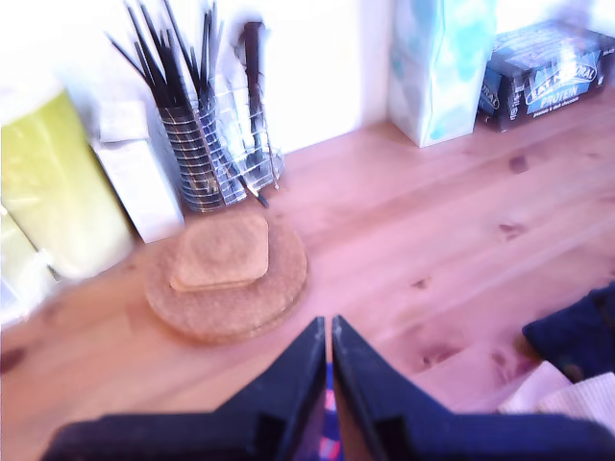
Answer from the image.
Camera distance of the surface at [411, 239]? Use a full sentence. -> The surface at [411, 239] lies at roughly 549 millimetres from the camera.
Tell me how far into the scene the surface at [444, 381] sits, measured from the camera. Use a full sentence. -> The surface at [444, 381] sits 411 millimetres from the camera.
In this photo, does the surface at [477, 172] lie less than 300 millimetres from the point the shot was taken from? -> nope
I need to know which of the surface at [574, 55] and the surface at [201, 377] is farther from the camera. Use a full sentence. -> Comparing the surface at [574, 55] with the surface at [201, 377], the object at greater depth is the surface at [574, 55].
